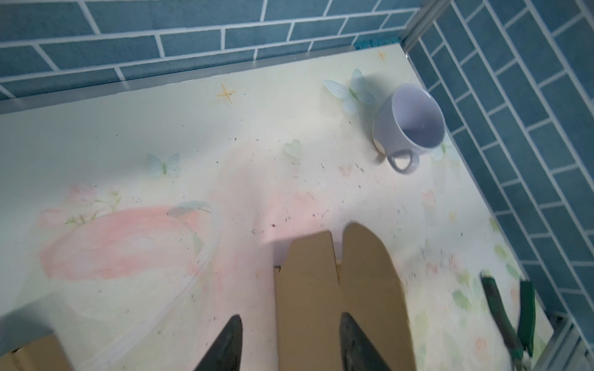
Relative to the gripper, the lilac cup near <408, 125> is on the right.
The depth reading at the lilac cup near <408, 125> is 40.7 centimeters.
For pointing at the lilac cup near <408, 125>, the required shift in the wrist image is up.
